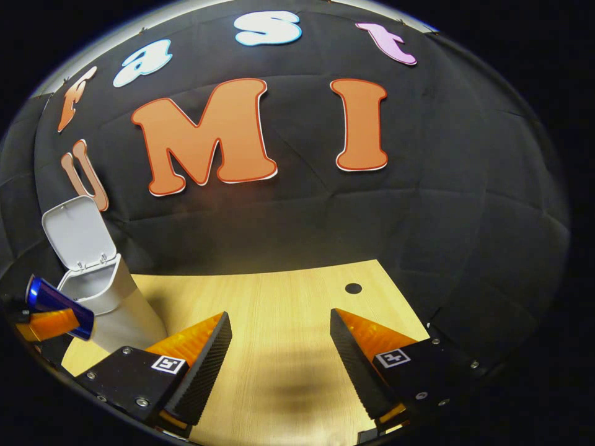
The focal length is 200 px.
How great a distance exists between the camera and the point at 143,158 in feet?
1.159

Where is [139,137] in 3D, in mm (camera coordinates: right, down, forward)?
(-370, -242, 323)

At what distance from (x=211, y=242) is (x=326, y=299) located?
1.184 feet

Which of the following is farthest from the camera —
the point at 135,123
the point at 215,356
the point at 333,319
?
the point at 135,123

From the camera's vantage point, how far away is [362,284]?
539 mm

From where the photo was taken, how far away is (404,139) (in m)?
0.462

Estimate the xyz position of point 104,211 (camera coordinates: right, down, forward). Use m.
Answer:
(-0.572, -0.047, 0.384)

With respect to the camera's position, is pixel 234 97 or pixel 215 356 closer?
pixel 215 356

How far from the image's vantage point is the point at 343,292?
0.514m

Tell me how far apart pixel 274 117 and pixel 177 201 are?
1.082 ft

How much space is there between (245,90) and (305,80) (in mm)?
147

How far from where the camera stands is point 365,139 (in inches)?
17.66

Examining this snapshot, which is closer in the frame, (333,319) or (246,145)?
(333,319)

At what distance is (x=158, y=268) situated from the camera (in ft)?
1.724

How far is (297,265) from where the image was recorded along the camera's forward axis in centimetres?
60.4

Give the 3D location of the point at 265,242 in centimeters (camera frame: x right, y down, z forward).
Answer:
(-8.8, 6.1, 54.2)

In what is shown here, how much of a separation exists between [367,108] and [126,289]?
0.716m

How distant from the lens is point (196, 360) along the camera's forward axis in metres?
0.069

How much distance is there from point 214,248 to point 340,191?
38.7cm

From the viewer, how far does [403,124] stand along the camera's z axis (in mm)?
441

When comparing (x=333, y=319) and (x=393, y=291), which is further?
(x=393, y=291)

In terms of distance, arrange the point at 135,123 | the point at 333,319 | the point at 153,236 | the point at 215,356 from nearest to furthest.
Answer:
the point at 215,356, the point at 333,319, the point at 135,123, the point at 153,236

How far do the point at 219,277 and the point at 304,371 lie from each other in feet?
1.389
